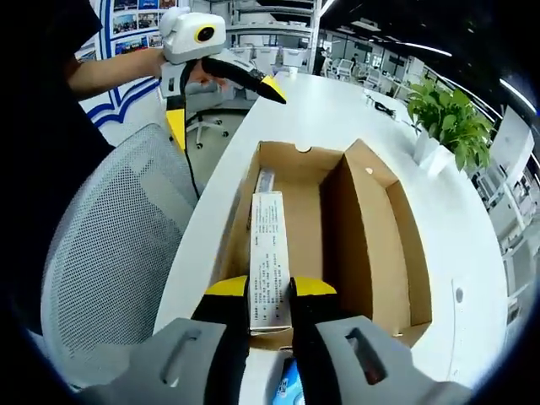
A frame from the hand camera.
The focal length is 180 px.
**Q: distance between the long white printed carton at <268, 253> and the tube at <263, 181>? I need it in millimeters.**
Approx. 201 mm.

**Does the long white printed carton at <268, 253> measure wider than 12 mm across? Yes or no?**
Yes.

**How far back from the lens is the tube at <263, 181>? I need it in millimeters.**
Approx. 314 mm.

